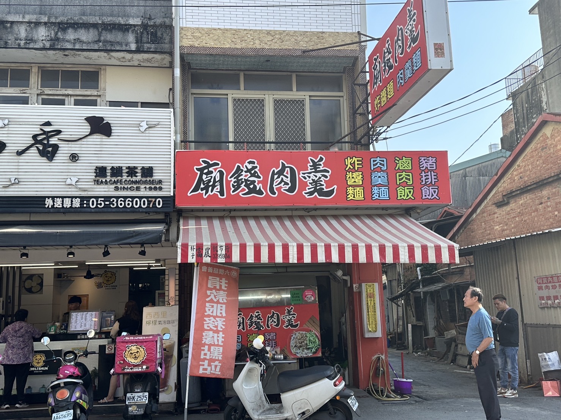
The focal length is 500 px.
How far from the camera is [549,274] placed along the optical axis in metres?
10.4

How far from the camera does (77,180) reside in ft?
30.4

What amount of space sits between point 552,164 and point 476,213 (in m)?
3.65

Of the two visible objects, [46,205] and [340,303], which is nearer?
[46,205]

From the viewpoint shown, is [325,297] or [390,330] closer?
[325,297]

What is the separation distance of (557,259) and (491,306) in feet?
10.6

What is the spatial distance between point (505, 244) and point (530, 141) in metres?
3.00

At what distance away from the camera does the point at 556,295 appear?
33.6ft

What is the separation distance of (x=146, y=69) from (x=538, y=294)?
10078 millimetres

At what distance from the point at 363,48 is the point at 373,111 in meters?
1.87

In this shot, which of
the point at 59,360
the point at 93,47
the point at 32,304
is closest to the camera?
the point at 59,360

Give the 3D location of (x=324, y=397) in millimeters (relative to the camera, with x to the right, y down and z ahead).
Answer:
(627, 2646, 7059)

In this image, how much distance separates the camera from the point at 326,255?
8594 mm

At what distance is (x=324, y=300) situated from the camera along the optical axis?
40.0 feet

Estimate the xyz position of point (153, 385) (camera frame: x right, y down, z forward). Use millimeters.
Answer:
(-2074, 2858, 8133)

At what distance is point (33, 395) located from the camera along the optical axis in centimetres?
945

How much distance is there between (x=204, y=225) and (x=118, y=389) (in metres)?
3.57

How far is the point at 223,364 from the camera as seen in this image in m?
8.26

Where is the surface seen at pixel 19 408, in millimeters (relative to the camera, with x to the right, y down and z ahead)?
(-4773, 3628, 9141)

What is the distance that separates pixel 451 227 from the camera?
19.0 m

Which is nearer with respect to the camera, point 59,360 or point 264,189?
point 59,360

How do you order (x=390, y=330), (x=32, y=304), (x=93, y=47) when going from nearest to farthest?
(x=93, y=47)
(x=32, y=304)
(x=390, y=330)

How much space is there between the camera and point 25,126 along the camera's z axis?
9.37m
